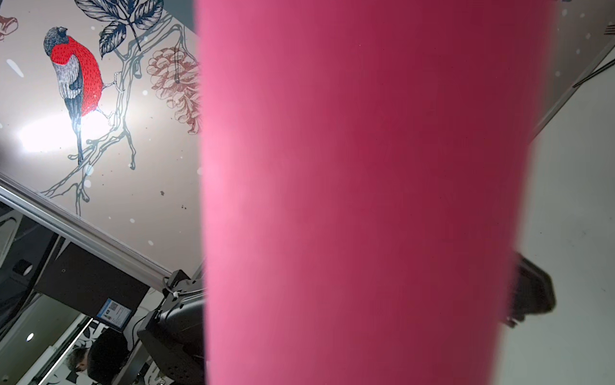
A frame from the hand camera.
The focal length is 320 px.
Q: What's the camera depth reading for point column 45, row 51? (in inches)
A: 24.0 inches
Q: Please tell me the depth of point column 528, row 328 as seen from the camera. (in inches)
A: 17.5 inches
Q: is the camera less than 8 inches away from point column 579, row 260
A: no
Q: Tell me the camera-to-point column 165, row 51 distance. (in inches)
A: 24.5 inches
